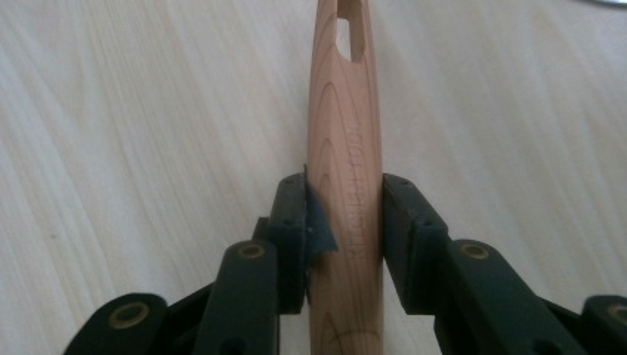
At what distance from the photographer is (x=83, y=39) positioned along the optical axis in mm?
128

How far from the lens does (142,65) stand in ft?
0.422

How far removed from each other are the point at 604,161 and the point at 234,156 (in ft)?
0.509

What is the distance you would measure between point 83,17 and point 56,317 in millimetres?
118

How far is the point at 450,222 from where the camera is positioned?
13.0 cm

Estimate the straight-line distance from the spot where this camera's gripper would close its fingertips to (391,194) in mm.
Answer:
29

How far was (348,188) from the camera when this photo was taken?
87mm

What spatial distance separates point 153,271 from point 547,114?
6.83 inches

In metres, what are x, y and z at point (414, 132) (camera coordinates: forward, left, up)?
(0.132, -0.042, 0.018)

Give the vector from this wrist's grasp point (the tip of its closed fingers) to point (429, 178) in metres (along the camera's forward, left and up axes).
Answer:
(0.019, -0.039, 0.006)

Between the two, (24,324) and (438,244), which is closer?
(438,244)

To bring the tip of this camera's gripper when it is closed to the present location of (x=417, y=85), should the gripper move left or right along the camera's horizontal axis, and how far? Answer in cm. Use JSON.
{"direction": "right", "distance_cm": 3.5}

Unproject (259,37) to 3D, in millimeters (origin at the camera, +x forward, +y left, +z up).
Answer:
(132, 22, 58)

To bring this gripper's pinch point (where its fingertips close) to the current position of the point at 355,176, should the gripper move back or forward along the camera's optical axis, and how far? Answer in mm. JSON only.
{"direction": "back", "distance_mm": 24}

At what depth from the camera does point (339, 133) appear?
0.296ft

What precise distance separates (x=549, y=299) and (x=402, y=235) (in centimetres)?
9.8

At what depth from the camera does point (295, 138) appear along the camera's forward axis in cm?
12.9

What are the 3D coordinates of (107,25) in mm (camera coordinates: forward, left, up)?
(129, 84, 61)

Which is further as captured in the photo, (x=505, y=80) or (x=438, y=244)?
(x=505, y=80)

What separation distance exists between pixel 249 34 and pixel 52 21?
0.258 feet

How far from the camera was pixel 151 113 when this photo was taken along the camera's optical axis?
0.127 m

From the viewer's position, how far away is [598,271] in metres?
0.131

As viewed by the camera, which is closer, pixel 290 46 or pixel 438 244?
pixel 438 244

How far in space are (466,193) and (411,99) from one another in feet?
0.146

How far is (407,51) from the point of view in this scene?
5.33 inches
